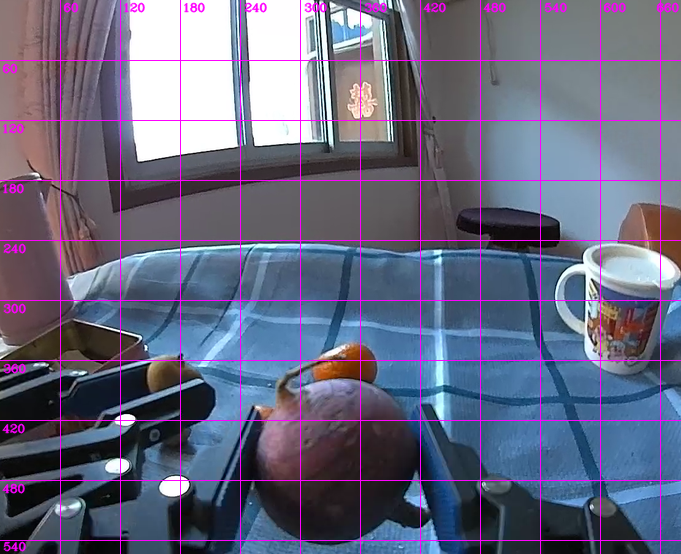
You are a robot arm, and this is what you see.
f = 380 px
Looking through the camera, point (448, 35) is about 2204mm away.
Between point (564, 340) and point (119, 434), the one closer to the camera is point (119, 434).
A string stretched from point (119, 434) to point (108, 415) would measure 16mm.
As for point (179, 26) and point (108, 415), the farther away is point (179, 26).
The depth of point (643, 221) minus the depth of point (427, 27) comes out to -1032mm.
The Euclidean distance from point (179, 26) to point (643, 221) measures 1884mm.
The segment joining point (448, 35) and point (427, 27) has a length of 307mm.
